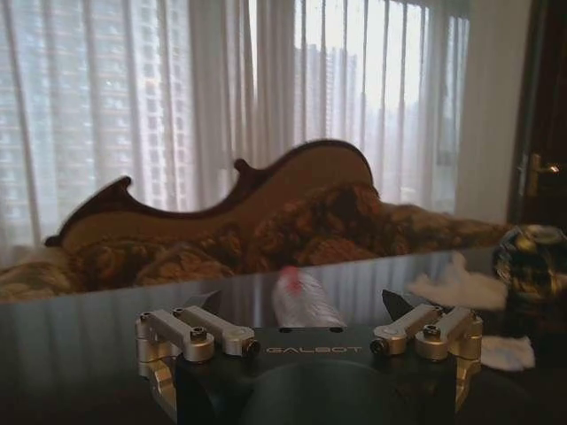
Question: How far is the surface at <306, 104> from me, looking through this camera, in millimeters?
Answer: About 2547 mm

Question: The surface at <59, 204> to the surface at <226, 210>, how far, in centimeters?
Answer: About 108.3 cm

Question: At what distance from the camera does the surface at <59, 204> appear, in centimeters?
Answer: About 205.8 cm

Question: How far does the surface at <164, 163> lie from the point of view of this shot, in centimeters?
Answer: About 223.6 cm

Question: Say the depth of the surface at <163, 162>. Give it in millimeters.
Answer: About 2233 mm

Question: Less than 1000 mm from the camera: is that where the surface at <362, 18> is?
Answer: No

